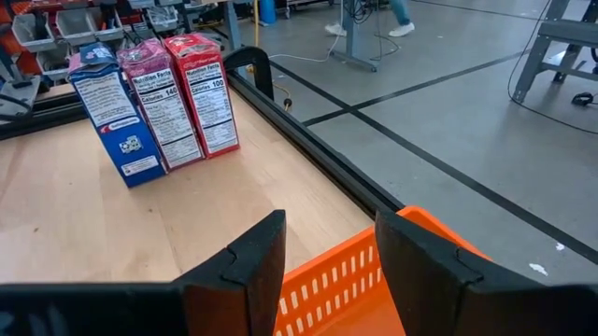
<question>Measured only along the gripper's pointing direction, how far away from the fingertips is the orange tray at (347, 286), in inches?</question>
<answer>2.2</answer>
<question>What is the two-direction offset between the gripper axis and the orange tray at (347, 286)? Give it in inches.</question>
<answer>0.7 right; 3.1 down</answer>
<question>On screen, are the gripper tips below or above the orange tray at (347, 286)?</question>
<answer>above</answer>
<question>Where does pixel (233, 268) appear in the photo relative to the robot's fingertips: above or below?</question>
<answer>below</answer>
